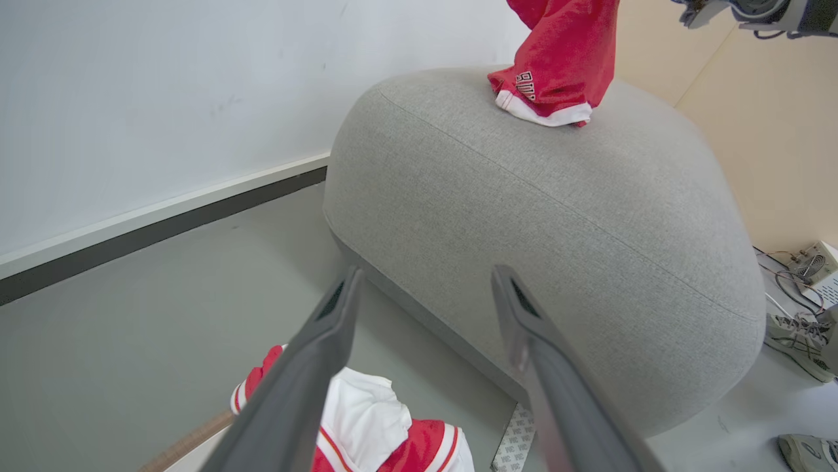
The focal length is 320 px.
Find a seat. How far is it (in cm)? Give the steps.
Pixel: (557, 216)
Endpoints: (382, 82), (743, 375)
Span in pixels = √((743 − 382)² + (375 − 82)²) = 465 px
Physical span ≈ 51.4 cm
Depth = focal length × physical span ÷ span in pixels = 320 × 51.4 ÷ 465 = 35.4 cm
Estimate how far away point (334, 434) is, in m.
0.268
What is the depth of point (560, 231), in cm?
32.4
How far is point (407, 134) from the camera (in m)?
0.378
